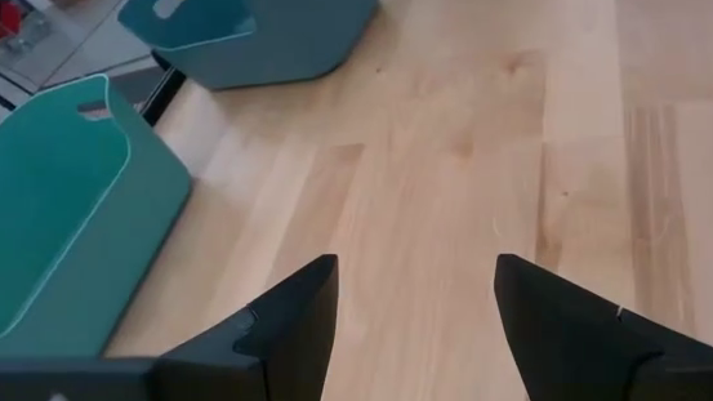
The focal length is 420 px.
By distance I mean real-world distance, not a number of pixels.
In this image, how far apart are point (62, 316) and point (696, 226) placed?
41.3 cm

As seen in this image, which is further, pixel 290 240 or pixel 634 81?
pixel 290 240

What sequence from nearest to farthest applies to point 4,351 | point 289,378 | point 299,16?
point 289,378
point 4,351
point 299,16

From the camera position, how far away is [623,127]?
0.246 m

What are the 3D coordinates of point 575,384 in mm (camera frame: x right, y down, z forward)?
(38, 32, 70)

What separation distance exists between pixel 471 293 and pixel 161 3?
51.4 cm

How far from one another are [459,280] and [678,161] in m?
0.137

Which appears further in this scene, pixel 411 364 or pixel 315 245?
pixel 315 245

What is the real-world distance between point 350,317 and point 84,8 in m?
5.763

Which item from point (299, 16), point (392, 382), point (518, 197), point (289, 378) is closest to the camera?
point (289, 378)

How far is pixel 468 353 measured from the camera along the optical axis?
0.214 meters

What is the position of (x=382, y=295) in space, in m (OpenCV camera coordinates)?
(0.016, 0.059, 0.259)

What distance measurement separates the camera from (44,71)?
395.4cm

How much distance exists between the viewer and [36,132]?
452 mm

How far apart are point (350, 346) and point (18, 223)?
15.80 inches

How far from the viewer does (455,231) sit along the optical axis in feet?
0.854

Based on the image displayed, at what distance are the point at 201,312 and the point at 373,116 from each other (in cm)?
21.3

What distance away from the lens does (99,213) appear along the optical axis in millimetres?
340

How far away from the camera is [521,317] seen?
3.58 inches

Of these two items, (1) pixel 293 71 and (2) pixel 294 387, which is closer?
(2) pixel 294 387

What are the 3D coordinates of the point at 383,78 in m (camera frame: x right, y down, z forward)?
(0.026, -0.115, 0.394)

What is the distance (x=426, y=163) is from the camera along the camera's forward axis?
12.07 inches

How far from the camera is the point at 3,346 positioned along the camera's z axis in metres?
0.286
